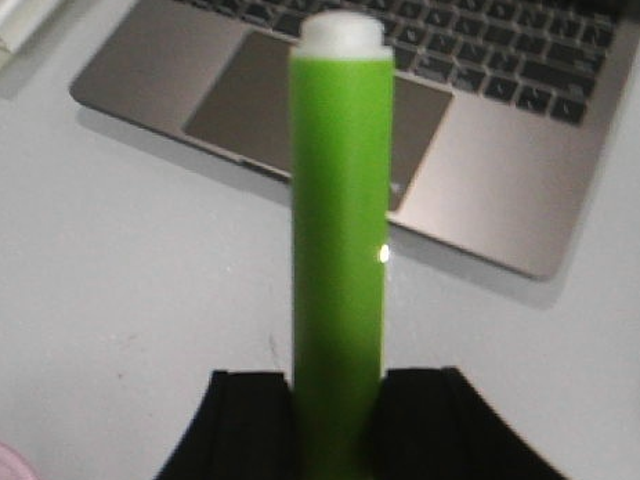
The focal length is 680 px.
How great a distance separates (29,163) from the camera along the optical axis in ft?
1.350

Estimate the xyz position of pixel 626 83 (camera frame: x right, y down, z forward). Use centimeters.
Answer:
(17.7, -9.0, 39.4)

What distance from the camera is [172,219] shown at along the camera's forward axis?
38.2cm

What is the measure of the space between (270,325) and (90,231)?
12.0cm

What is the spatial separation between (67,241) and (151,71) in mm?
119

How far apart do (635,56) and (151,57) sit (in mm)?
289

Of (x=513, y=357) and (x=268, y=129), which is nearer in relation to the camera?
(x=513, y=357)

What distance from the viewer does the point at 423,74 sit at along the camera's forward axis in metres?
0.401

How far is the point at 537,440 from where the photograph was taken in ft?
1.004

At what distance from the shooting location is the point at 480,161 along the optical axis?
369mm

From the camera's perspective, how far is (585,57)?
39.5 cm

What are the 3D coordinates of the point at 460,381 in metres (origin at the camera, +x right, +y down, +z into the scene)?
(0.022, 0.022, 0.108)

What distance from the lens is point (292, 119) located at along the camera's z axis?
0.092 m

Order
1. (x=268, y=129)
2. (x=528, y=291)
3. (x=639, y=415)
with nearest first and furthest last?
1. (x=639, y=415)
2. (x=528, y=291)
3. (x=268, y=129)

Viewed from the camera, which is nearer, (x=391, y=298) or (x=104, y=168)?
(x=391, y=298)

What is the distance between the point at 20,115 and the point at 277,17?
0.173 metres

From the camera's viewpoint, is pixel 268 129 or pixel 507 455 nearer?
pixel 507 455

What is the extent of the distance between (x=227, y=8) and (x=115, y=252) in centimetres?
17.8

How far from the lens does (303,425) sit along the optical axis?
106 mm

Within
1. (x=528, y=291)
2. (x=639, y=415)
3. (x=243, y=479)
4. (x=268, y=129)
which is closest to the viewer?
(x=243, y=479)

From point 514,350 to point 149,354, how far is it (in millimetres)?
180

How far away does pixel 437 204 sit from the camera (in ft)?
1.178

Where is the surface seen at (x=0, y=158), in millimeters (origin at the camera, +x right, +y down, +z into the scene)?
(-193, -49, 416)
